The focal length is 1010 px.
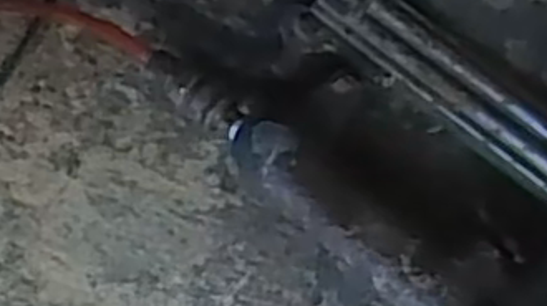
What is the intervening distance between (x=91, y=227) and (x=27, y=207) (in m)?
0.04

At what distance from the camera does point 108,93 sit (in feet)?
1.75

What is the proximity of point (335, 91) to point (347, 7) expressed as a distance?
5.2 cm

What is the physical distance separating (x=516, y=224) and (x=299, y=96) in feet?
0.40

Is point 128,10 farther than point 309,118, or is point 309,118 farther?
point 128,10

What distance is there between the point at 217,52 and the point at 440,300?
0.590ft

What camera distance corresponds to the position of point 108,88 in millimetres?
534

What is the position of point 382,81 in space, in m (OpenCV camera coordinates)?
(0.056, -0.037, 0.523)

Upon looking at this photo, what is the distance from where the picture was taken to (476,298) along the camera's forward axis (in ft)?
1.49

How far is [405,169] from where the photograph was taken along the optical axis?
503 millimetres

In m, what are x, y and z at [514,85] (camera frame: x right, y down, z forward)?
(0.125, -0.035, 0.530)

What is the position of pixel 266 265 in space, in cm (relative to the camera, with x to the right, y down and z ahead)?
(-0.4, 5.6, 50.0)

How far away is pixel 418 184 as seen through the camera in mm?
496

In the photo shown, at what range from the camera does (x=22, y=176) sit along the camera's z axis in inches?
20.31

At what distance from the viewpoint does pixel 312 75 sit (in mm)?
526

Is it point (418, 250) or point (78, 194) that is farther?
point (78, 194)

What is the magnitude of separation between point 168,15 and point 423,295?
211 millimetres

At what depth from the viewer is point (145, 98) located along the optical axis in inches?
20.99

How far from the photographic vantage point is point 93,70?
537mm

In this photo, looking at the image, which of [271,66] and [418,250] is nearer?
[418,250]

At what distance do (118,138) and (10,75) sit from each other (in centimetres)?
6.9
